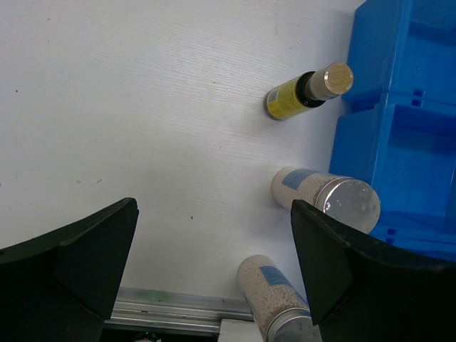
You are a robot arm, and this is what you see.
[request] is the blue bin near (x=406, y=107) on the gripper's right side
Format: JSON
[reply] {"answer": true}
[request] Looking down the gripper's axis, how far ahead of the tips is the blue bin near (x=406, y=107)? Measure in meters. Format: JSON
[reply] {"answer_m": 0.162}
